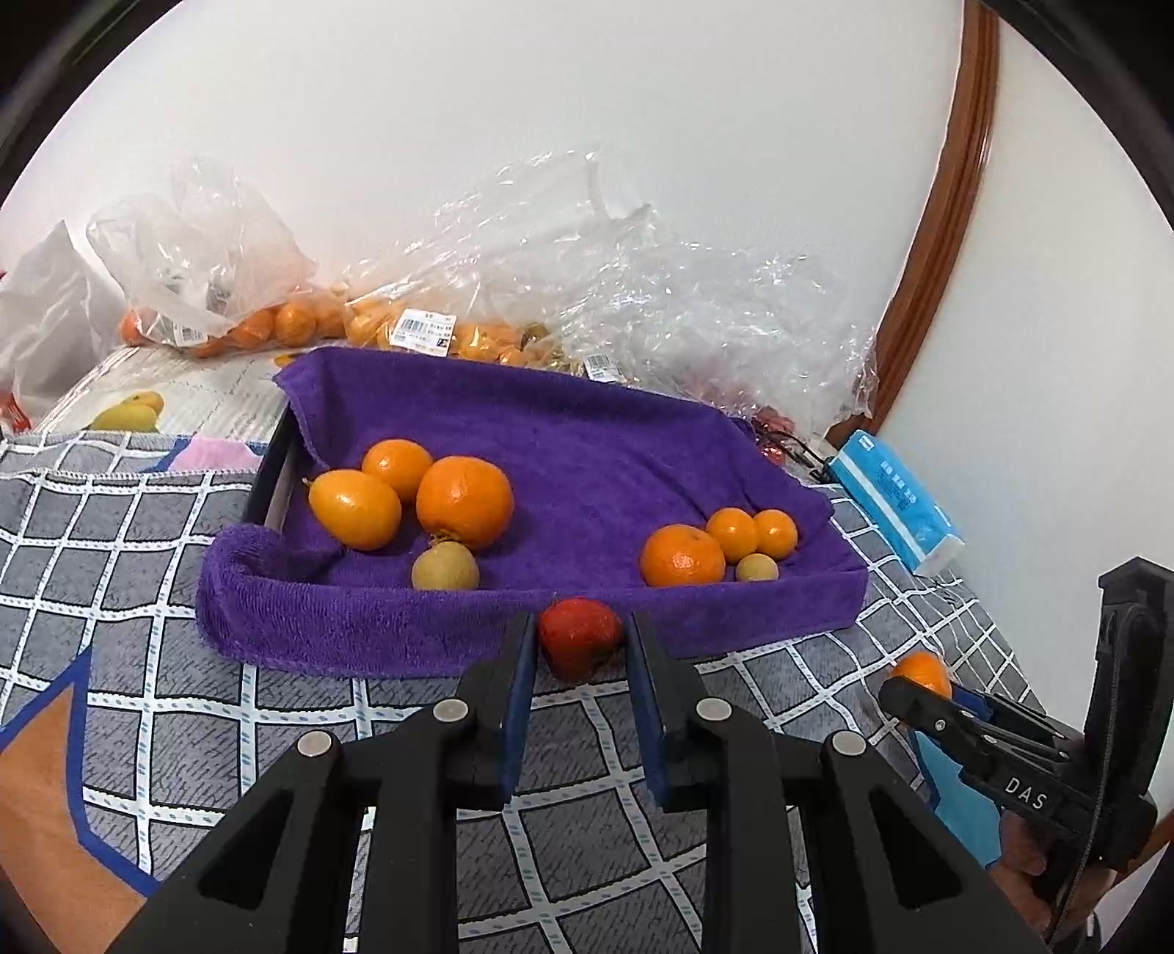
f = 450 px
At a constant speed, which of the red fruit at 580,630 or the blue tissue pack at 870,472 would the camera reach sooner if heading straight for it? Answer: the red fruit
If this image were shown on a transparent display and viewed from its back, is the red fruit at 580,630 to the right or left of the smaller round orange at 776,528? Answer: right
Suppose the robot wants the blue tissue pack dead centre in its view. Should it rotate the camera left or right? Answer: right
If a robot sorting these two by position mixed up its rule and ordered them left-to-right instead of right-to-left, which comes first, the red fruit at 580,630 or the blue tissue pack? Answer: the red fruit
If you set aside whichever of the smaller round orange at 776,528 and the blue tissue pack is farther from the camera, is the smaller round orange at 776,528 what remains? Answer: yes
